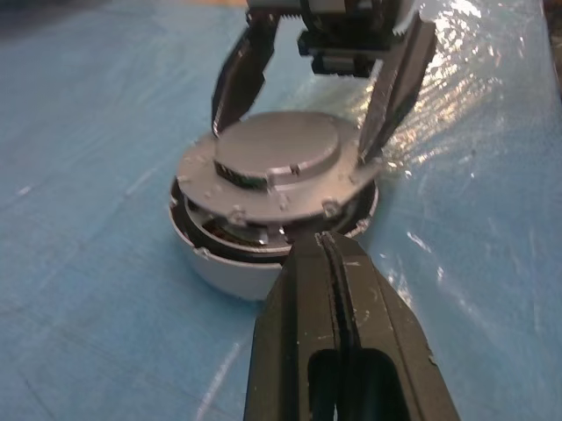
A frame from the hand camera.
range offset the surface at (x=65, y=231) behind the surface at (x=44, y=398) (inches): 2.4
the surface at (x=273, y=201) farther than the surface at (x=385, y=336) by (inches): 2.9
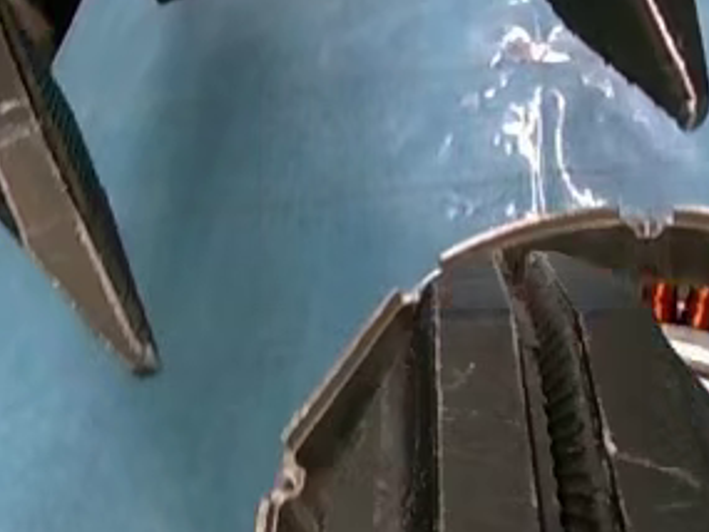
range offset the surface at (x=232, y=374) behind the surface at (x=655, y=252) (inches): 1.7
the surface at (x=222, y=448) farther than the surface at (x=558, y=438) by (inches): 4.3
